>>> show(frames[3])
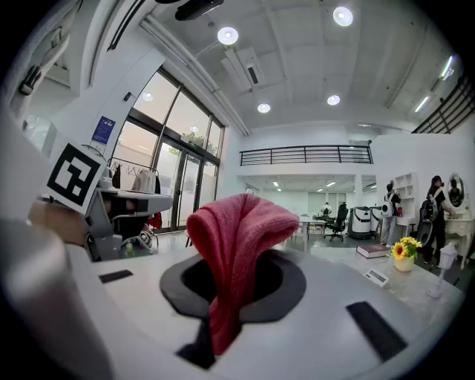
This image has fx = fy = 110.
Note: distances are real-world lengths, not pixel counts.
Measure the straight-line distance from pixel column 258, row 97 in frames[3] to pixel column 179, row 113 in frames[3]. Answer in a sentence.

The actual distance between pixel column 258, row 97 in frames[3] and pixel column 179, row 113 in frames[3] is close to 3.21 metres.

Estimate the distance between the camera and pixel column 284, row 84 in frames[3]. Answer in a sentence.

The estimated depth of pixel column 284, row 84 in frames[3] from the camera is 3.15 metres.

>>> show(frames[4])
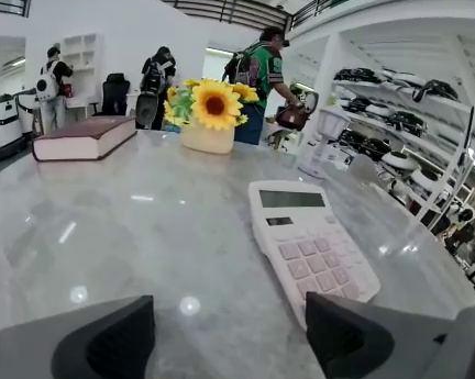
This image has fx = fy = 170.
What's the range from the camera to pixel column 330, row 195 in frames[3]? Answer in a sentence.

Along the camera's viewing axis, pixel column 330, row 195 in frames[3] is 4.55 metres out.

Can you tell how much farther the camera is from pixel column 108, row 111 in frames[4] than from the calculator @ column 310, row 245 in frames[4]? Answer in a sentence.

The depth gap between the calculator @ column 310, row 245 in frames[4] and the farther pixel column 108, row 111 in frames[4] is 2.26 metres.

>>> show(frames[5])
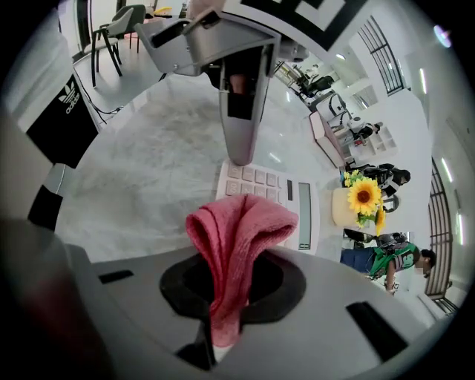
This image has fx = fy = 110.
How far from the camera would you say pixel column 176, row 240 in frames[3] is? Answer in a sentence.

The image puts pixel column 176, row 240 in frames[3] at a depth of 2.30 metres.

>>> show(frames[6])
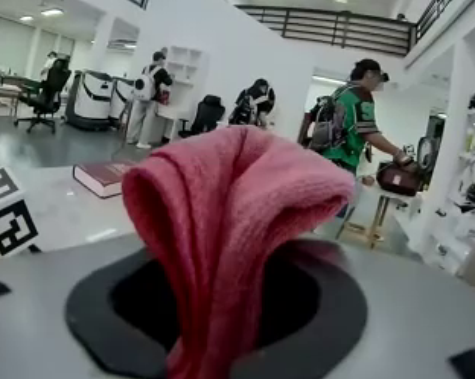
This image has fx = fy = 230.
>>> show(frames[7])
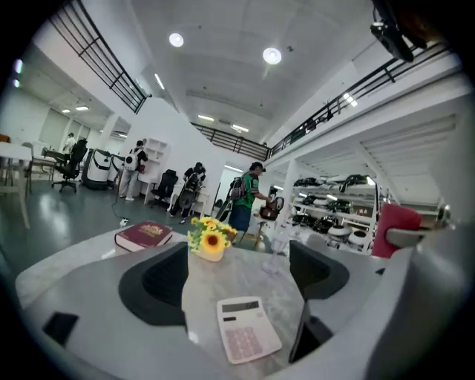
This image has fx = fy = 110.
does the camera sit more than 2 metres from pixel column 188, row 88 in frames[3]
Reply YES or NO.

YES.

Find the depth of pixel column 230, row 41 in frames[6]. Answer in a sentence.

Pixel column 230, row 41 in frames[6] appears at a camera distance of 3.25 metres.

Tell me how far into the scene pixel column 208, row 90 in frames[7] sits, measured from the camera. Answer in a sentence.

Pixel column 208, row 90 in frames[7] sits 4.24 metres from the camera.

